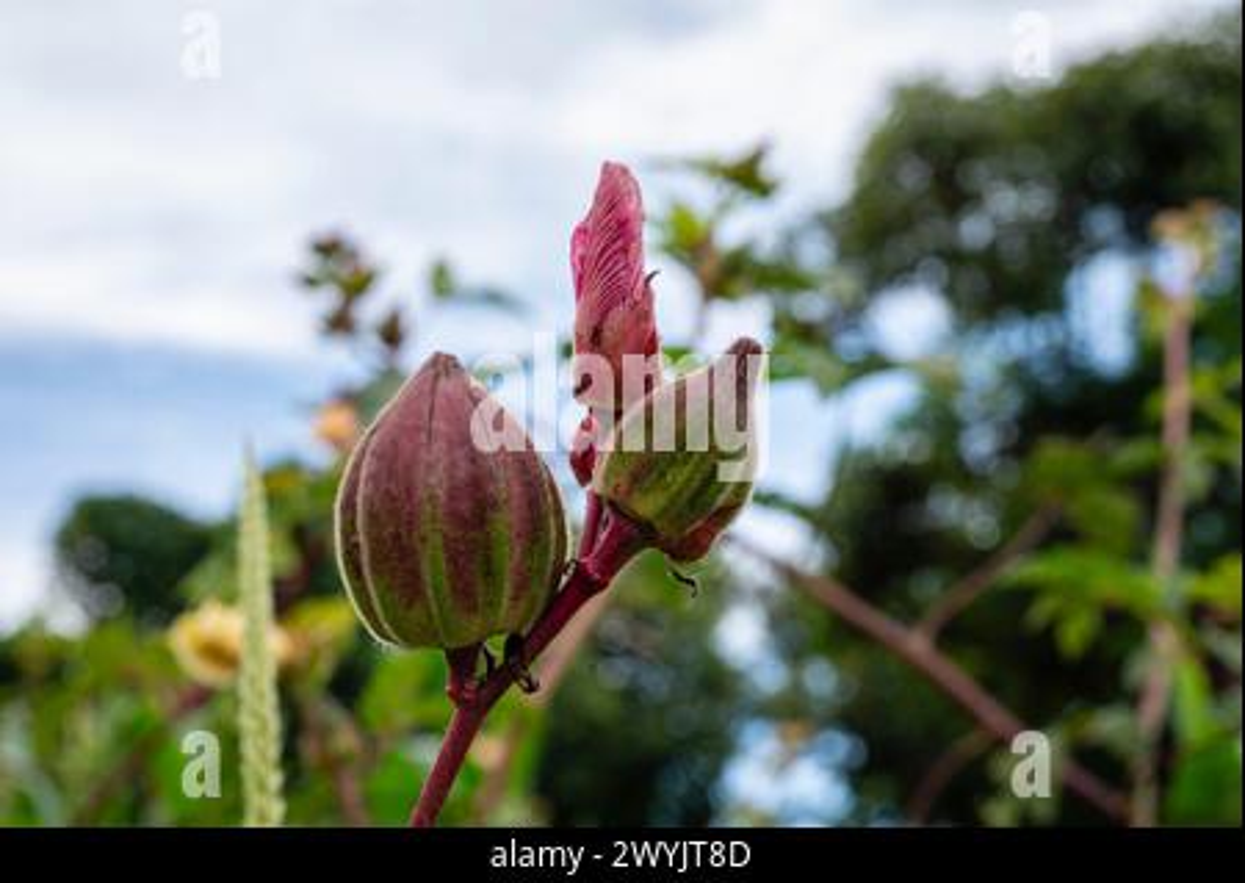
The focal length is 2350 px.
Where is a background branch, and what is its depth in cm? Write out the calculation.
Position in the image: (936, 674)
Opposite edges: (731, 535), (1127, 812)
Span in pixels = √((1127 - 731)² + (812 - 535)²) = 483 px
Physical span ≈ 16.8 cm
Depth = focal length × physical span / span in pixels = 2350 × 16.8 / 483 = 81.7 cm
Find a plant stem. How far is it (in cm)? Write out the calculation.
Position in the image: (1166, 557)
Opposite edges: (1144, 823), (1182, 297)
Span in pixels = √((1182 - 1144)² + (823 - 297)²) = 527 px
Physical span ≈ 22.4 cm
Depth = focal length × physical span / span in pixels = 2350 × 22.4 / 527 = 99.9 cm
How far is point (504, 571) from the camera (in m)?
0.427
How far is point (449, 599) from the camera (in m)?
0.427
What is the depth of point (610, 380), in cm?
43.6
